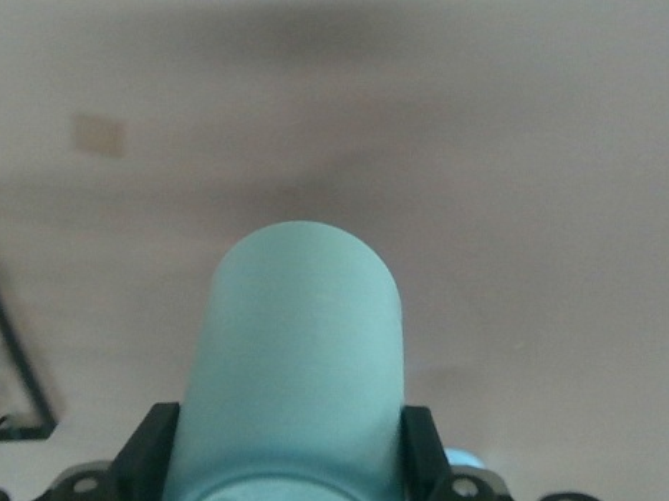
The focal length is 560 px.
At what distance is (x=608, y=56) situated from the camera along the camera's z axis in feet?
0.939

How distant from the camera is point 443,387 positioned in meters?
0.403

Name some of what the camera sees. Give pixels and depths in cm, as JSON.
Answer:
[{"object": "mint green cup", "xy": [292, 371], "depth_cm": 12.9}]

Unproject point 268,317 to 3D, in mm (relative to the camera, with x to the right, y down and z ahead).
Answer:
(-17, 17, 145)

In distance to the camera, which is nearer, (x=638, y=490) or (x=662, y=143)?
(x=662, y=143)

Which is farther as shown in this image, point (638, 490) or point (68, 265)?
point (638, 490)

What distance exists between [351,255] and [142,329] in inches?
10.23

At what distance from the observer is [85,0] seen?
0.278m

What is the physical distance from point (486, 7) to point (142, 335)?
0.981ft

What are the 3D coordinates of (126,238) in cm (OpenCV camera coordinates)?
(-13.1, -0.8, 34.8)

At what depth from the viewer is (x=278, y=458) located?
0.370 ft

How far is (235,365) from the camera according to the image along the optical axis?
135 mm

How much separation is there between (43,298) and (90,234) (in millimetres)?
66

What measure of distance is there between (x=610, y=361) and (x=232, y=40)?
0.325 m

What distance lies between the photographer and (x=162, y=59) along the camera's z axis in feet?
0.959

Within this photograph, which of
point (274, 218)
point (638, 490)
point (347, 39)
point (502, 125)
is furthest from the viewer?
point (638, 490)

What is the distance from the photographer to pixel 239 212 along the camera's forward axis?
1.105ft

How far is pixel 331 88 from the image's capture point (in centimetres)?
29.8
